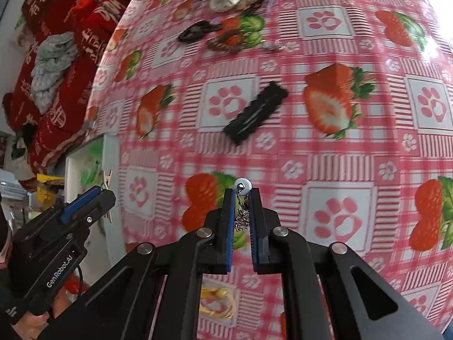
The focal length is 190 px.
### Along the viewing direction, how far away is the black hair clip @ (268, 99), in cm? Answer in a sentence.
The black hair clip @ (268, 99) is at a depth of 20.0 cm.

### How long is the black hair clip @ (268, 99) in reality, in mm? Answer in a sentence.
The span of the black hair clip @ (268, 99) along its longest direction is 78 mm.

